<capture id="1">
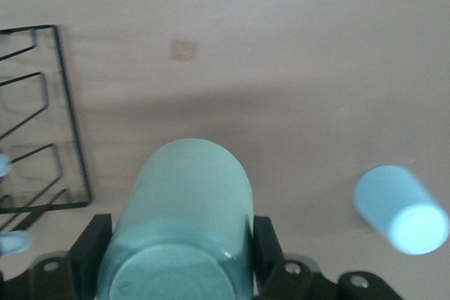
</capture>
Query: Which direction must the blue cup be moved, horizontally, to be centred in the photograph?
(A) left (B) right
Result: (A)
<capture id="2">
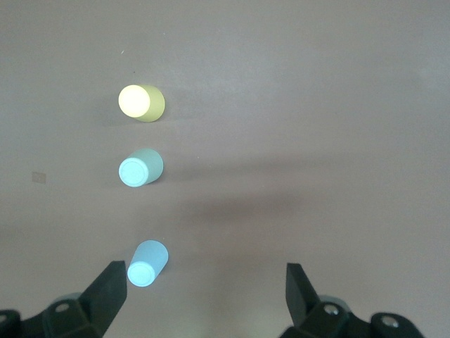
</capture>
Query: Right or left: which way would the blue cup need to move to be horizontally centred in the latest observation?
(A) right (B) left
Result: (A)
